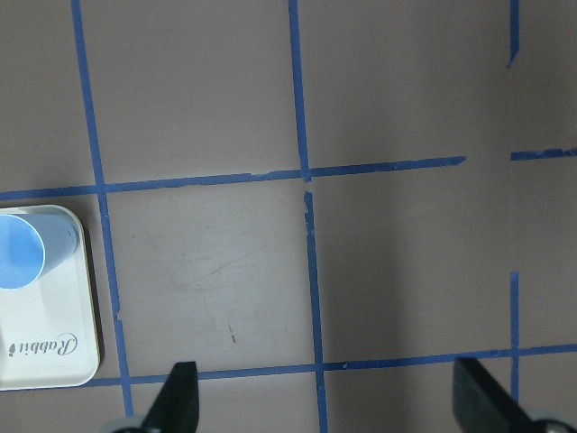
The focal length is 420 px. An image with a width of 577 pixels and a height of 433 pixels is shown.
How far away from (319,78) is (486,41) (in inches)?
7.48

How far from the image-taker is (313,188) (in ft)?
1.602

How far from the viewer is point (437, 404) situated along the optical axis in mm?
524

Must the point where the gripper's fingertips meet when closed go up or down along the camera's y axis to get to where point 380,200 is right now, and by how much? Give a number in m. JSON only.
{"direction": "up", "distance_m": 0.078}

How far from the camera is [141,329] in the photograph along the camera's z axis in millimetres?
512

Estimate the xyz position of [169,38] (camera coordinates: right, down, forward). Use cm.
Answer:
(-13.5, -20.1, 46.6)

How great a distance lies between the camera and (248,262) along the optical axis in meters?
0.500

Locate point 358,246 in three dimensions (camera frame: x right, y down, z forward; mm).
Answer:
(80, 34, 497)

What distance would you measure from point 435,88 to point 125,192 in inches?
14.77

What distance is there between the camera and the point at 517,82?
0.472m

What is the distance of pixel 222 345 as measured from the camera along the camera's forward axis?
0.514m

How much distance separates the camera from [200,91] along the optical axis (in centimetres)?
47.4

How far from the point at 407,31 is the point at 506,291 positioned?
326 millimetres

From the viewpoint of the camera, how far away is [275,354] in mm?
516

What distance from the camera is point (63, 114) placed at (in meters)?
0.477

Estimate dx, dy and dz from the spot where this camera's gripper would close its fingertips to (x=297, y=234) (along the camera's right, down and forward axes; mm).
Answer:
(-4, -39, 335)

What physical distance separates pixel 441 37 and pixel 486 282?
0.950 ft

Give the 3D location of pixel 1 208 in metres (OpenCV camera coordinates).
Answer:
(-0.341, -0.011, 0.491)

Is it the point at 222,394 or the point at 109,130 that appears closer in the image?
the point at 109,130

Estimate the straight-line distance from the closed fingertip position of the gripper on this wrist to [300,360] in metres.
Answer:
0.375

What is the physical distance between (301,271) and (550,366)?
0.332 meters

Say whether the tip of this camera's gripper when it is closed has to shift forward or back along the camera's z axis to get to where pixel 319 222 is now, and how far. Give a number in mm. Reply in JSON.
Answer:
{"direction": "forward", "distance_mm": 333}

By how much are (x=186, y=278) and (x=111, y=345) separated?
128 mm
